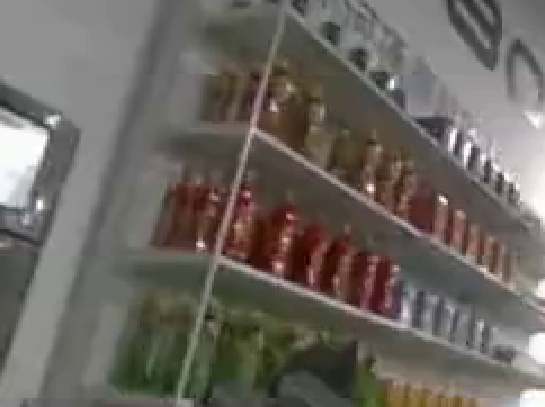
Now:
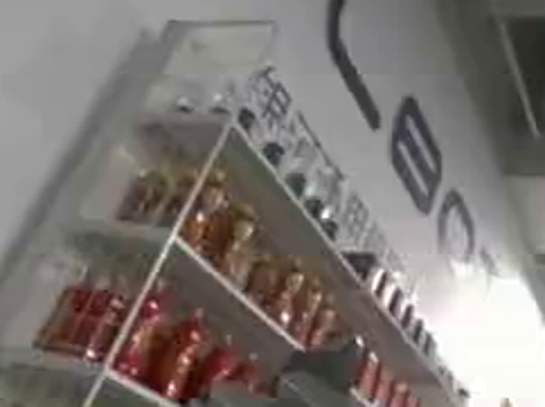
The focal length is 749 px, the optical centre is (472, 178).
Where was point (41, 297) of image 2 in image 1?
[148, 200]
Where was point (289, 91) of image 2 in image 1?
out of view
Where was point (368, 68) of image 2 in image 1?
out of view
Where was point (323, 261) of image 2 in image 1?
[397, 130]
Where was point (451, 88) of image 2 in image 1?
out of view
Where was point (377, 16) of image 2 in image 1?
out of view
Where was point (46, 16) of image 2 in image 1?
out of view
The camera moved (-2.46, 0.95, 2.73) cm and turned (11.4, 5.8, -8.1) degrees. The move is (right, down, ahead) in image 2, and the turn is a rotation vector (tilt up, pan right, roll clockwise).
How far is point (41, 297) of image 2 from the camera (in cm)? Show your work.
Same point in image 1: (148, 200)
Lens distortion: small
Corrected for the turn = (148, 200) rotated by (-11.4, -5.8, 8.1) degrees = (35, 301)
Shift in x = 35 - 41 = -6 px, too small to triangulate
Depth by eye ≈ 168.4 cm
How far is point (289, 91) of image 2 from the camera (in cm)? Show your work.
Same point in image 1: out of view, so can't triangulate
Depth by eye ≈ 281.4 cm
